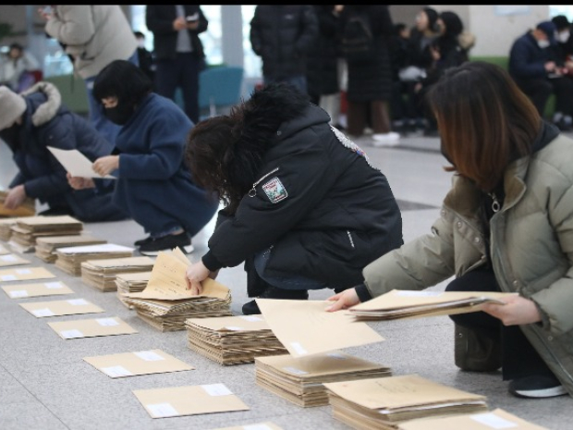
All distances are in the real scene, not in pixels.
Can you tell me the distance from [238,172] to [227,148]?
85 mm

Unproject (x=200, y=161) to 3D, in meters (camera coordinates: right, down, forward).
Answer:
(-0.28, -0.17, 3.34)

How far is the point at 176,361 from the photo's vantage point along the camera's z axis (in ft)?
10.3

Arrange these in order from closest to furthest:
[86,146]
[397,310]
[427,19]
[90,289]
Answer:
[397,310] → [90,289] → [86,146] → [427,19]

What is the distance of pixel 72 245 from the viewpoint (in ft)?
16.5

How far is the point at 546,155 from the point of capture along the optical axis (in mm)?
2519

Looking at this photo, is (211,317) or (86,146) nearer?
(211,317)

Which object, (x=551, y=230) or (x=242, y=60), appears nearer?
(x=551, y=230)

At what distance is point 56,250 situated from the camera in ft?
16.1

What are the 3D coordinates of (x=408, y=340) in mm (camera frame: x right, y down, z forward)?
(391, 404, 3339)

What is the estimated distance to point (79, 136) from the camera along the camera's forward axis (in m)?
6.28

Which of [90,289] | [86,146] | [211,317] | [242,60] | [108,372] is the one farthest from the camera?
[242,60]

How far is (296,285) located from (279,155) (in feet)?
1.62

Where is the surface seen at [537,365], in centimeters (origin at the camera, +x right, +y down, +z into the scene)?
(64, 38, 263)

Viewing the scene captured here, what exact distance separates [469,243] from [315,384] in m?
0.54

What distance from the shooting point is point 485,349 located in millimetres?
2887

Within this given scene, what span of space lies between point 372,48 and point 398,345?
814 cm

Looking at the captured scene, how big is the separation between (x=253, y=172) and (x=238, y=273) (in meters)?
1.41

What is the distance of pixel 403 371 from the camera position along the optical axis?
2.97m

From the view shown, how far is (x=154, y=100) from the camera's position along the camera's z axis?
16.3 feet

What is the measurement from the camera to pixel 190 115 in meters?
9.58

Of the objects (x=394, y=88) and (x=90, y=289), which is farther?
(x=394, y=88)

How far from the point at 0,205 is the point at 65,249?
160cm
